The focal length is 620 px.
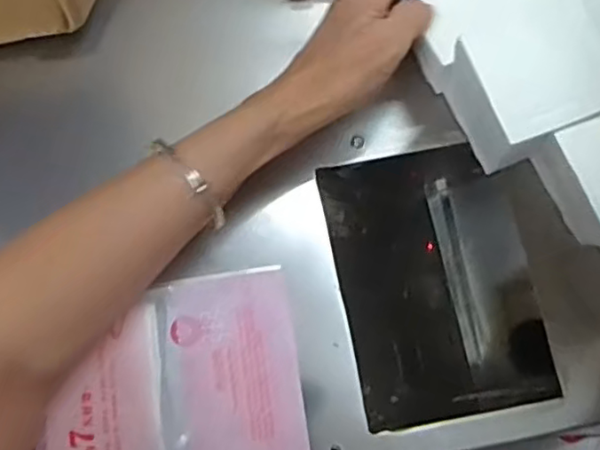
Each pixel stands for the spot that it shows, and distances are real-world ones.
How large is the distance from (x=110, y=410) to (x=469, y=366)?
0.321 metres

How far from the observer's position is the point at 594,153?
1.077ft

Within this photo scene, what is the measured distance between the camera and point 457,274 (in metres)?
0.571

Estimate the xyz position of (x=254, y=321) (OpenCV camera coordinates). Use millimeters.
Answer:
(-29, 61, 393)

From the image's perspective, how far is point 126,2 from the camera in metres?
0.461

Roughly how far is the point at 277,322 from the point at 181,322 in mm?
61

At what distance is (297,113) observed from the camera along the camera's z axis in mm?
350

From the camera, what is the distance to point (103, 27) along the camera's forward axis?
45.5 centimetres

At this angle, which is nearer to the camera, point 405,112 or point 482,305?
point 405,112

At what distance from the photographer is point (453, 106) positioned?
427mm

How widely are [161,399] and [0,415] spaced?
0.105 meters

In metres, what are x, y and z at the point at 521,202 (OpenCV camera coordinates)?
(0.151, -0.015, 0.426)

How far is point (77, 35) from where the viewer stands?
1.449 ft

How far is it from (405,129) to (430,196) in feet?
0.529

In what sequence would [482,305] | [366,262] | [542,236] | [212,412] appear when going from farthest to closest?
1. [482,305]
2. [366,262]
3. [542,236]
4. [212,412]

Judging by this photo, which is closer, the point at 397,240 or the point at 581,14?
the point at 581,14

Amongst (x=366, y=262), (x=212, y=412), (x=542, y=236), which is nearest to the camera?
(x=212, y=412)

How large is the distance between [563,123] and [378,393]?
0.212m

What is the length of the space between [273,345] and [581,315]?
200mm

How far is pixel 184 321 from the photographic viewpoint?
0.390m

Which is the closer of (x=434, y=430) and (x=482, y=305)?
(x=434, y=430)

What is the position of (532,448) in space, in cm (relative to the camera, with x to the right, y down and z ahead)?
(16.6, 16.0, 45.2)

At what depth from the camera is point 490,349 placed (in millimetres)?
545
